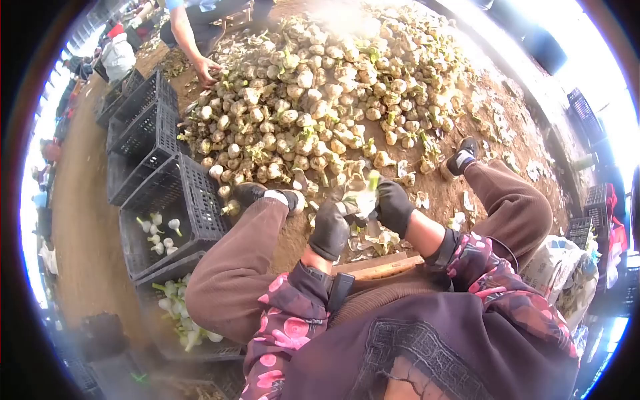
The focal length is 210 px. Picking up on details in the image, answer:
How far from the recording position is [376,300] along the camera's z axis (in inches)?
12.31

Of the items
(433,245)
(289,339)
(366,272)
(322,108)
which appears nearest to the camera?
(289,339)

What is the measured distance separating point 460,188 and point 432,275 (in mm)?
498

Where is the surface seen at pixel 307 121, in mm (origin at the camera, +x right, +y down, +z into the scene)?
(-83, -261, 593)

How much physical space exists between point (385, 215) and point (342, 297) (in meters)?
0.167

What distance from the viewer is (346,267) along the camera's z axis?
0.620 m

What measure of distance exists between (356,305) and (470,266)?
20.7cm

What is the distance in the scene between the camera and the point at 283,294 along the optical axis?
11.77 inches

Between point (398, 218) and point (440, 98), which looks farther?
point (440, 98)

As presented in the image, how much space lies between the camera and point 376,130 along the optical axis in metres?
0.714

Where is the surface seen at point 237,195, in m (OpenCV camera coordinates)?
(-0.333, -0.039, 0.647)

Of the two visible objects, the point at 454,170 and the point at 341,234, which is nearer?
the point at 341,234

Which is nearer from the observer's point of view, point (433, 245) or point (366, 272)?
point (433, 245)

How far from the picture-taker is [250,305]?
31.9 centimetres

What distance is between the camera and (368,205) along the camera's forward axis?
365mm

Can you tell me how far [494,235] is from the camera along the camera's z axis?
34.3 cm

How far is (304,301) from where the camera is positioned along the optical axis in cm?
29.8

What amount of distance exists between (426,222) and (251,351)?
367mm

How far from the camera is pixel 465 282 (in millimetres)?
280

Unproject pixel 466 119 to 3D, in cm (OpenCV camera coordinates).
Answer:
(57.3, -37.7, 69.9)

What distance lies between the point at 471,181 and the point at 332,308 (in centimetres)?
55.0

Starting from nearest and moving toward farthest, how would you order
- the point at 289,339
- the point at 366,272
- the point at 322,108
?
the point at 289,339, the point at 366,272, the point at 322,108

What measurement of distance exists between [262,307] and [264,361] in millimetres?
105
